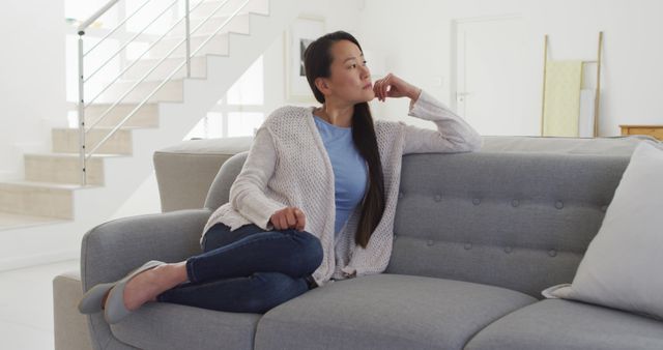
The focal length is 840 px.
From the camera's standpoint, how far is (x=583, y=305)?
207cm

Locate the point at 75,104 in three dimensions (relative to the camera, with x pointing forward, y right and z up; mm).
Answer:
(7152, -2174, 602)

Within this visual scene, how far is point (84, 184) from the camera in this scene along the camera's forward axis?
18.4 ft

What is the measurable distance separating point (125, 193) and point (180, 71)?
4.67ft

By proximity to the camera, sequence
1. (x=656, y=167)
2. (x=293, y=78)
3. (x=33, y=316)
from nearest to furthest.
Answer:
(x=656, y=167)
(x=33, y=316)
(x=293, y=78)

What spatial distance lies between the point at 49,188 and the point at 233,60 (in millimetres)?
1969

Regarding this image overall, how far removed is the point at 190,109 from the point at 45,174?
1.16 m

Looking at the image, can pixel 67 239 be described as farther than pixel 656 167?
Yes

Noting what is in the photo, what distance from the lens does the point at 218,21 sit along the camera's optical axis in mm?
7348

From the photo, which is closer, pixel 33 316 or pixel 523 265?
pixel 523 265

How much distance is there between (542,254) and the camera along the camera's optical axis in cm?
240

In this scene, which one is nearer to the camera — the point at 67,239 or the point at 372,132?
the point at 372,132

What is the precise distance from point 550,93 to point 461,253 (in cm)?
633

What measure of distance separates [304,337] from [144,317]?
52cm

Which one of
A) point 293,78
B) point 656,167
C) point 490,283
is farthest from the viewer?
point 293,78

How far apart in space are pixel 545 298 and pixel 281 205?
2.62 feet

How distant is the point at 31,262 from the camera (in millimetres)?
5211

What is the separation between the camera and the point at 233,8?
25.4 feet

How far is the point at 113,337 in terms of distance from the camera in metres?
2.46

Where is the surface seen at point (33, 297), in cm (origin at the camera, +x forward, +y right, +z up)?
(430, -152, -63)

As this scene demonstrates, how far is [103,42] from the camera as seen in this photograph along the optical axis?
744 cm

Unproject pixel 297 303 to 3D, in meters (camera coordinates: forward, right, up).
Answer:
(2.20, -0.09, -0.34)

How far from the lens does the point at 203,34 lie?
729 centimetres
